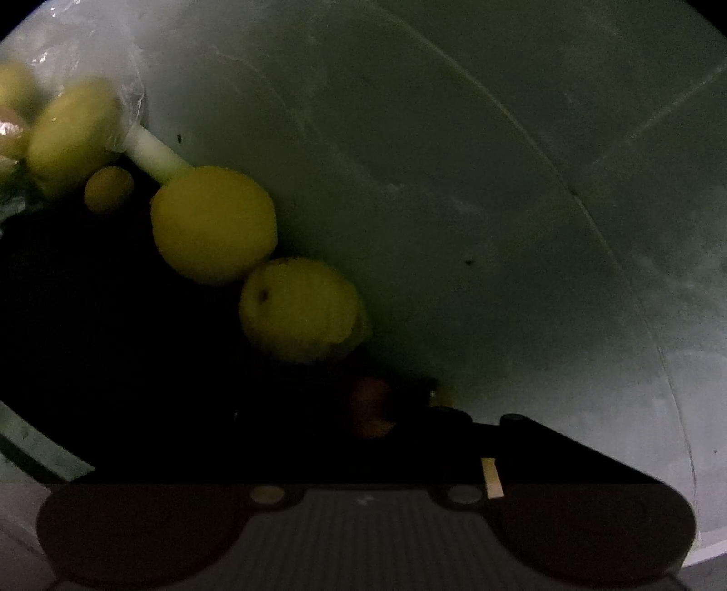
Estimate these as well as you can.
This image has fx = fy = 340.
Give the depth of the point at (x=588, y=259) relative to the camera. 119 mm
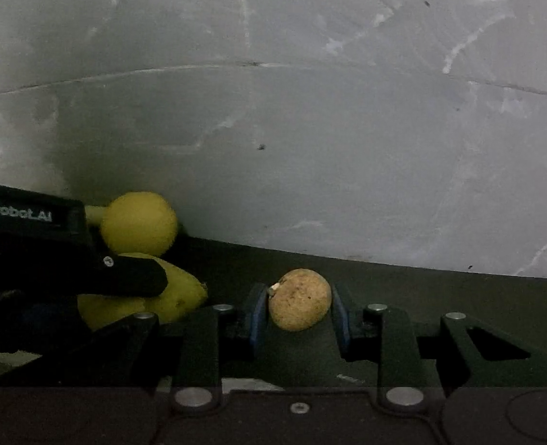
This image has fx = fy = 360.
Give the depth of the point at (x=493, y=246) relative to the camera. 216 mm
